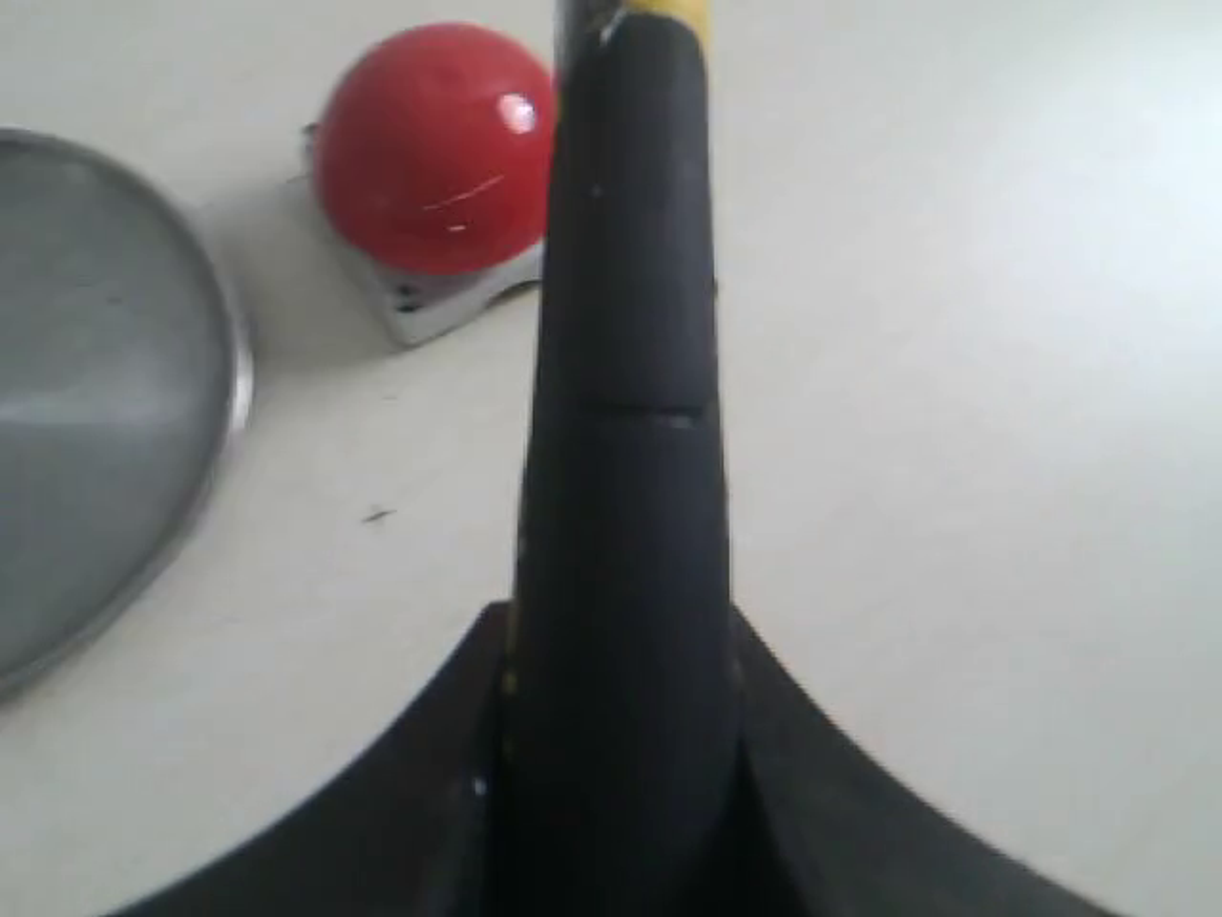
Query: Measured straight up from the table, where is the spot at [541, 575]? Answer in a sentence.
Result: It's 23.7 cm up.
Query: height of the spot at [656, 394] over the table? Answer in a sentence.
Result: Its height is 24.0 cm.
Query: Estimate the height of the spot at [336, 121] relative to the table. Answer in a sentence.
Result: It's 5.8 cm up.
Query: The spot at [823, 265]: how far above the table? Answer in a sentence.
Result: It's 0.0 cm up.
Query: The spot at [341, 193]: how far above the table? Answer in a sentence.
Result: It's 4.9 cm up.
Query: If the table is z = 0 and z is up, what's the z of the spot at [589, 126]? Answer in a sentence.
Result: It's 23.7 cm up.
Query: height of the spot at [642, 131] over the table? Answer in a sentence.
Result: It's 23.9 cm up.
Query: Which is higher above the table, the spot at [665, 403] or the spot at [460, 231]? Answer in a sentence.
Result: It's the spot at [665, 403].
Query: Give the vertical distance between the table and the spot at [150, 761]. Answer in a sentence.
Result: Its height is 0.0 cm.
